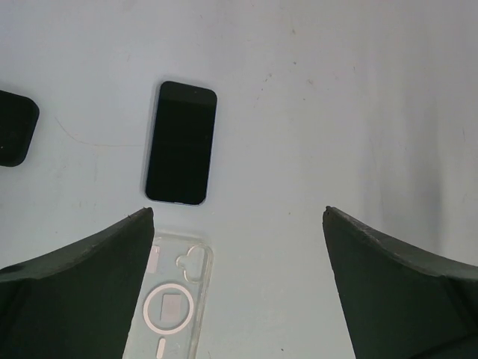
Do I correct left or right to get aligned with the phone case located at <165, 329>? left
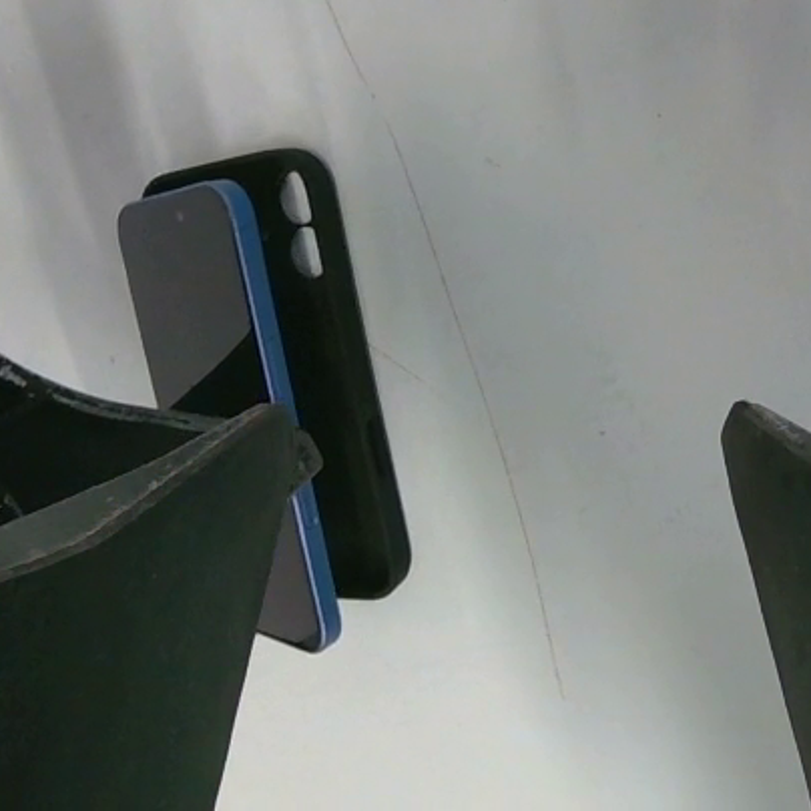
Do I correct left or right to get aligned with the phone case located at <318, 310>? left
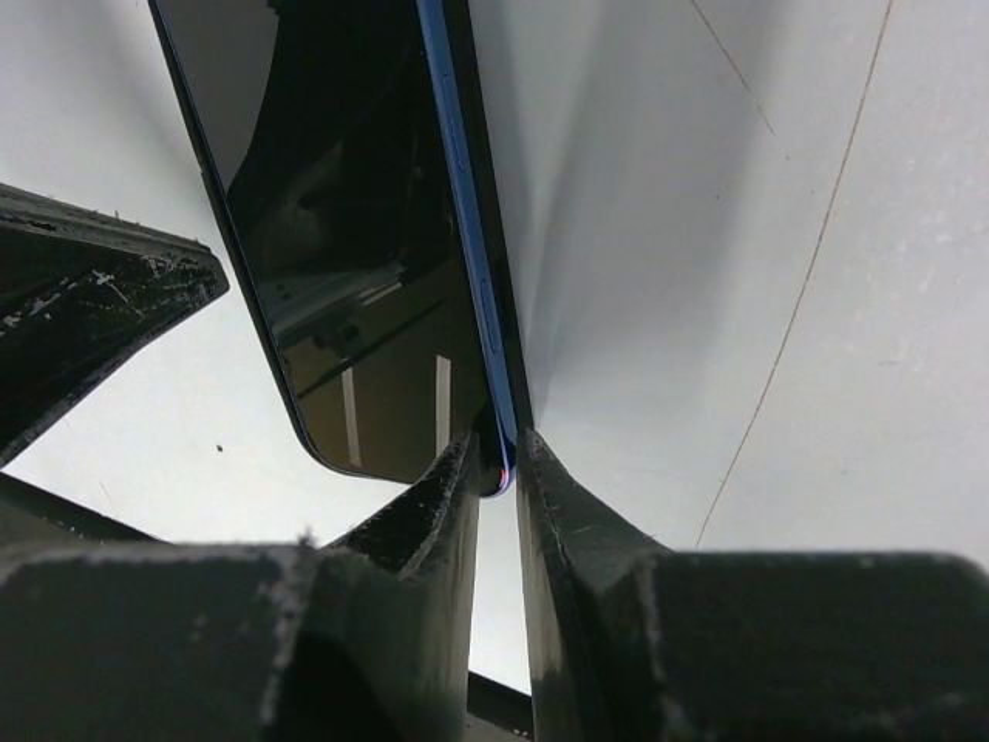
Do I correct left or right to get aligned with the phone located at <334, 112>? left
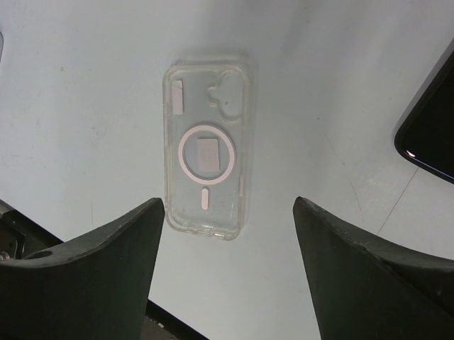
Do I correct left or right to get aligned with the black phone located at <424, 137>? right
